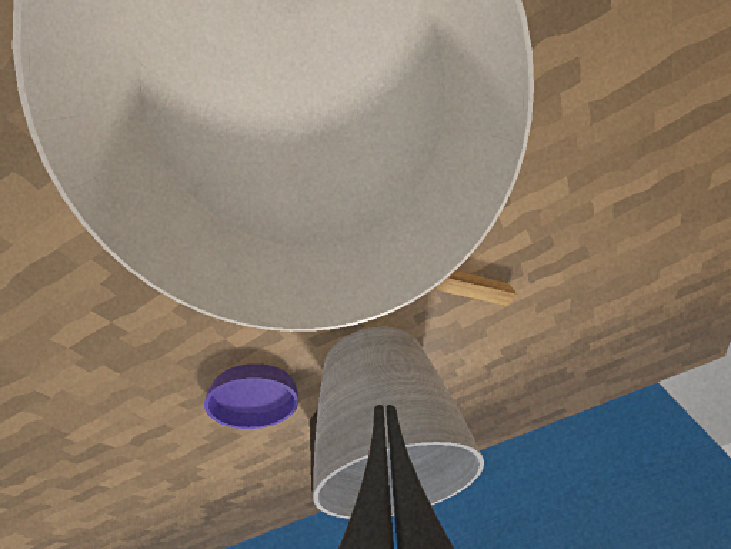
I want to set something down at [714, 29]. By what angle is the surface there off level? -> 0 degrees
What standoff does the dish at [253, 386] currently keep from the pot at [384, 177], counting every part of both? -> 0.10 meters
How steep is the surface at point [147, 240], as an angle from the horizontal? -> 87 degrees
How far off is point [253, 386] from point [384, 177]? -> 0.19 meters
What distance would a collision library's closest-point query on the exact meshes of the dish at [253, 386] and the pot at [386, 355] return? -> 0.02 meters
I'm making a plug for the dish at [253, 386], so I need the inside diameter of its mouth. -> 0.06 meters
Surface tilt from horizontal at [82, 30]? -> 84 degrees
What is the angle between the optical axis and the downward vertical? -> 39 degrees
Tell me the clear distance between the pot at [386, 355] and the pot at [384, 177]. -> 0.06 meters
